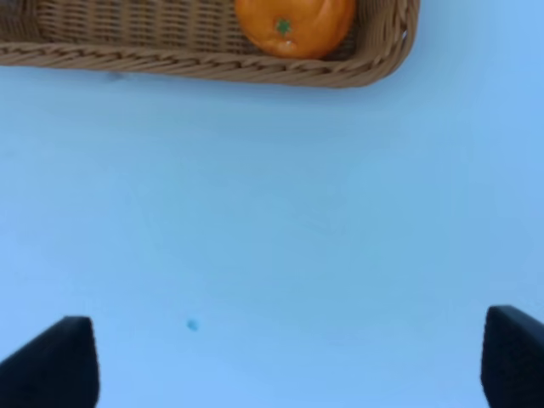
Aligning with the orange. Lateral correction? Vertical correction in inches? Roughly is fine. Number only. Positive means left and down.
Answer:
(0, -2)
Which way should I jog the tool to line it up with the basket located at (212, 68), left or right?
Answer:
left
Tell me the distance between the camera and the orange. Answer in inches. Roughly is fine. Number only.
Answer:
13
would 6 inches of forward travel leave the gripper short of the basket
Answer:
Yep
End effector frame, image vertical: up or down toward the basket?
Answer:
up
